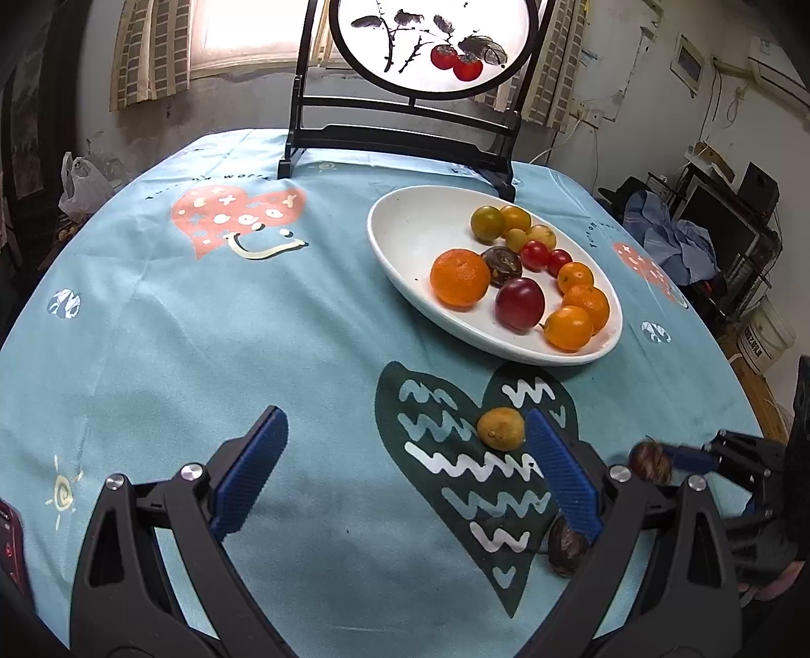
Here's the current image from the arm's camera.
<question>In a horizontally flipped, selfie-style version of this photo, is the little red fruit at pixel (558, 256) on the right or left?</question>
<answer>left</answer>
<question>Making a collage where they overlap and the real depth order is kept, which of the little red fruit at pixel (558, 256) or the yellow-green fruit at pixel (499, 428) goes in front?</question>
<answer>the yellow-green fruit</answer>
